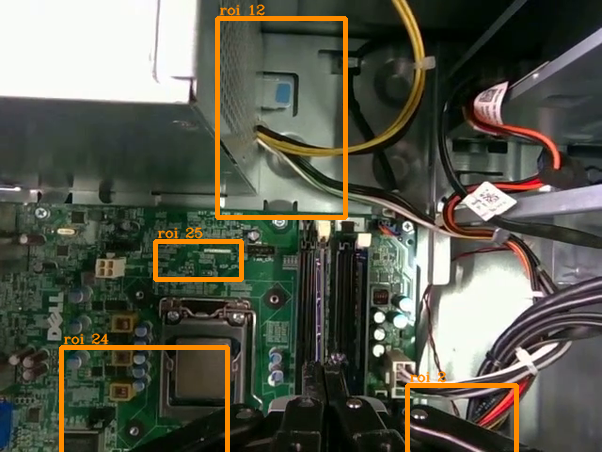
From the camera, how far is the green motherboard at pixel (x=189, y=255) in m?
0.209 m.
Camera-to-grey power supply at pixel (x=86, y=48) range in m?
0.069 m.
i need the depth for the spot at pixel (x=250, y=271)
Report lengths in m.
0.209 m.
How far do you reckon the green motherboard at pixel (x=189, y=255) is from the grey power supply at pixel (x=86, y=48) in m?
0.149 m.
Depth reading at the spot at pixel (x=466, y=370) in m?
0.227 m.
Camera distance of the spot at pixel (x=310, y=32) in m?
0.223 m.
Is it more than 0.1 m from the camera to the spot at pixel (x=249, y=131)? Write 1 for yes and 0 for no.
1
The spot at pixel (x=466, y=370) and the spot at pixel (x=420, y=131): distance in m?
0.148 m.
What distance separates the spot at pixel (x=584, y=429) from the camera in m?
0.231 m.
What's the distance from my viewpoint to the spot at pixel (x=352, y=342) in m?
0.199 m.
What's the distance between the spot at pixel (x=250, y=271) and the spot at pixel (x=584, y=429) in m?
0.231 m.
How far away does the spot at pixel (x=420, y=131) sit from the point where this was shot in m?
0.225 m.
